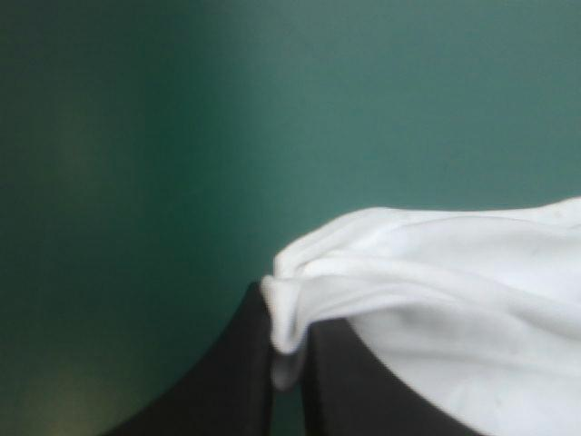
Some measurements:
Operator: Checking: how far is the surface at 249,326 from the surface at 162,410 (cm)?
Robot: ~2.8 centimetres
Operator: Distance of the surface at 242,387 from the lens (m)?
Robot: ~0.071 metres
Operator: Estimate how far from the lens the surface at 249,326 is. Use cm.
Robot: ~9.1 centimetres
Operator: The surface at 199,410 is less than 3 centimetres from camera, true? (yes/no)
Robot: no
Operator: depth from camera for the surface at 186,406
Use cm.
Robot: ~6.6 centimetres
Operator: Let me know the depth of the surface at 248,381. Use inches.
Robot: ~2.9 inches
